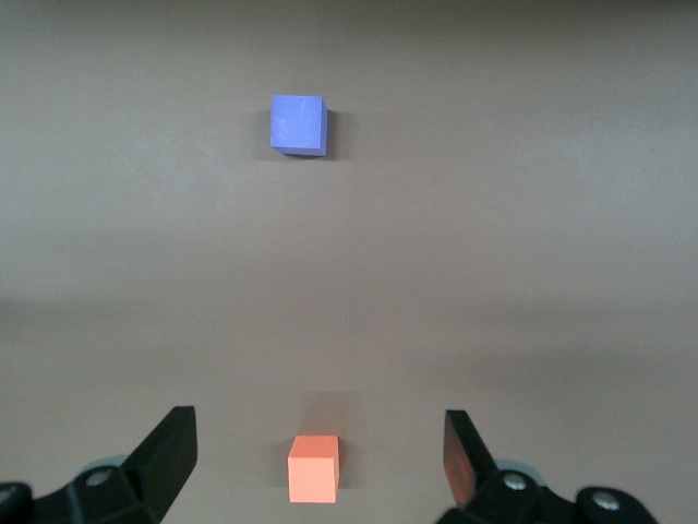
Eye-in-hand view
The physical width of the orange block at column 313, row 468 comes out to 7 cm.
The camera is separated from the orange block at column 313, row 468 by 55 cm.
